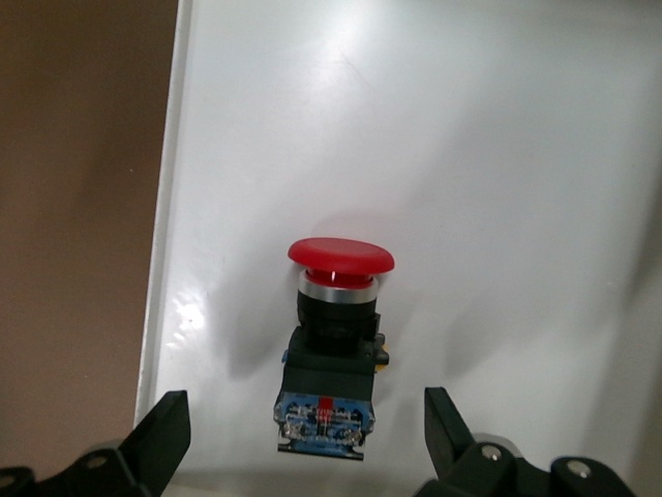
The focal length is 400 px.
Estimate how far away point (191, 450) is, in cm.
18.3
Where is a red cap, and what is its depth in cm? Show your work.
Location: (343, 263)
Opposite edges: (289, 257), (392, 268)
Size in the image = √((392 - 289)² + (268 - 257)²) = 104 px
True size ≈ 3.8 cm
Distance = focal length × true size / size in the image = 400 × 3.8 / 104 = 14.6 cm
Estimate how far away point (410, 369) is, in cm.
17.5
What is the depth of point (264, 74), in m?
0.158
